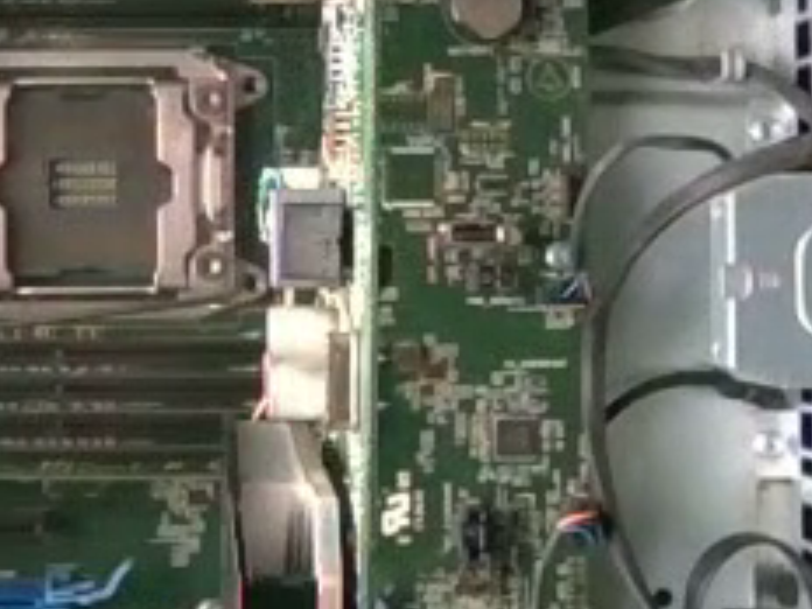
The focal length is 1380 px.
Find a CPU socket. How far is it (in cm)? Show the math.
Position in the image: (85, 162)
Opposite edges: (84, 50), (84, 313)
Size in pixels = 313 − 50 = 263 px
Real size ≈ 7.4 cm
Depth = focal length × real size / size in pixels = 1380 × 7.4 / 263 = 38.8 cm
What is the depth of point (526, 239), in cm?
39.2
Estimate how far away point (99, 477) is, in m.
0.38
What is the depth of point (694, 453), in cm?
40.2
